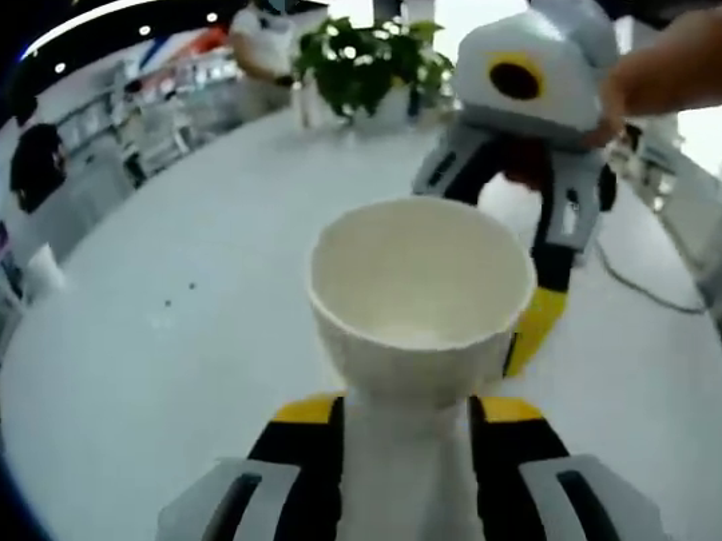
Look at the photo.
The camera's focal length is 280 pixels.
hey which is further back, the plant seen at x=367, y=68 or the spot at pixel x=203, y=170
spot at pixel x=203, y=170
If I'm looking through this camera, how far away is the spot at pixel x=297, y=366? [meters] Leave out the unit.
0.19
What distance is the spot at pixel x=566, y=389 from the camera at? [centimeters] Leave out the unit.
15
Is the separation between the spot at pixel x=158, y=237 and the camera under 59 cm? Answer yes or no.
yes
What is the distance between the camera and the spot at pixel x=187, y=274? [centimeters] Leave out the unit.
29
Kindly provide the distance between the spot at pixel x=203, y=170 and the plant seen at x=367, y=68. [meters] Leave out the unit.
0.44
